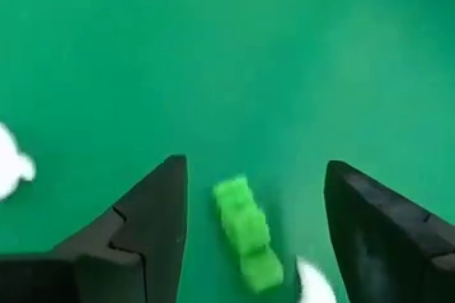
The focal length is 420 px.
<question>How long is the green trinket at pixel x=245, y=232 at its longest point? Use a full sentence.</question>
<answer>End to end, the green trinket at pixel x=245, y=232 spans about 38 mm.</answer>
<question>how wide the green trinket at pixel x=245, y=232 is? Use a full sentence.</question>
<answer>The width of the green trinket at pixel x=245, y=232 is 15 mm.</answer>
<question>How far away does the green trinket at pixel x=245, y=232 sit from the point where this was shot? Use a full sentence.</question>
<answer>The camera depth at the green trinket at pixel x=245, y=232 is 136 mm.</answer>
